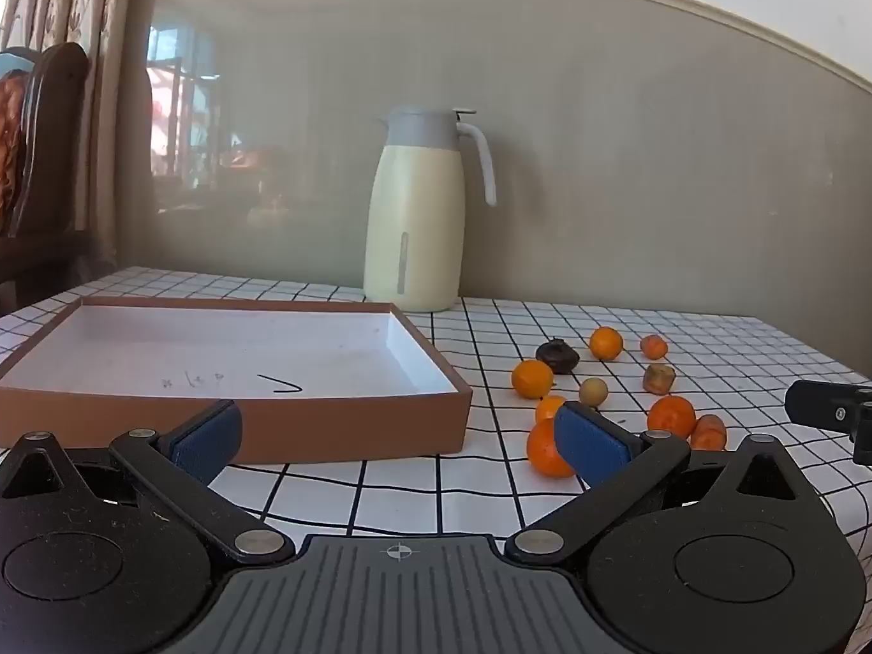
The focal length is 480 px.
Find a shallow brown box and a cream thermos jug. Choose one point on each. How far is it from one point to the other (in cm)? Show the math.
Shallow brown box: at (327, 383), depth ≈ 40.1 cm
Cream thermos jug: at (416, 215), depth ≈ 60.4 cm
Difference across the image ≈ 19.3 cm
Depth difference = 60.4 − 40.1 = 20.3 cm
Straight-line distance = √(difference across the image² + depth difference²) = √(19.3² + 20.3²) = 28.0 cm
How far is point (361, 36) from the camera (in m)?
0.69
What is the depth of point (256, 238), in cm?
77.1
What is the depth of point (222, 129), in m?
0.74
